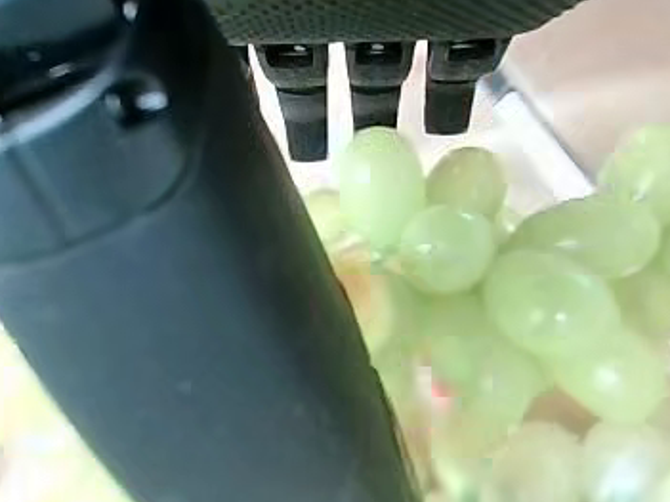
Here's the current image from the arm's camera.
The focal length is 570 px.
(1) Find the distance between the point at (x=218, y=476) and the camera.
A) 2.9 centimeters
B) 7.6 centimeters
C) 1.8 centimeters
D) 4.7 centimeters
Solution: B) 7.6 centimeters
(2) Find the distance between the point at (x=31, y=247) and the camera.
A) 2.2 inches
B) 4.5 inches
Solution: A) 2.2 inches
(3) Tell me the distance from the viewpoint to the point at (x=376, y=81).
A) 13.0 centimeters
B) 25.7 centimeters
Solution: A) 13.0 centimeters
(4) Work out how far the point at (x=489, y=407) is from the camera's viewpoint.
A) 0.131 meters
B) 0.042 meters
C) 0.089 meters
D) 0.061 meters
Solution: A) 0.131 meters
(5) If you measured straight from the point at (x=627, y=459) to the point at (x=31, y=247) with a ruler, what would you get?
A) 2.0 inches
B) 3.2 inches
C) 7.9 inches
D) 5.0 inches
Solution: D) 5.0 inches
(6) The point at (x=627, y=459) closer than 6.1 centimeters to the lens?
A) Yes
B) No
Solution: B) No
